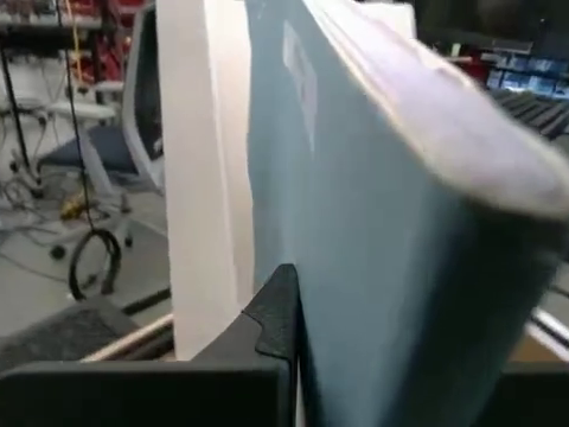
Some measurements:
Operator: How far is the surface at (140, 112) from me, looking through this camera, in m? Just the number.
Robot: 1.5
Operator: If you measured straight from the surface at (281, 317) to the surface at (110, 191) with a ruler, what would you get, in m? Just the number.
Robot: 1.6
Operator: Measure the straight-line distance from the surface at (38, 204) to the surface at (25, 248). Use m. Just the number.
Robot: 0.5
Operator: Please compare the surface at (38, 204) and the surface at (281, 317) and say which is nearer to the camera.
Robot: surface at (281, 317)
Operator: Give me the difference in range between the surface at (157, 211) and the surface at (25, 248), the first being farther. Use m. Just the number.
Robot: 0.3
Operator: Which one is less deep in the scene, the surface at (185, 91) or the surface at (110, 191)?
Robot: surface at (185, 91)
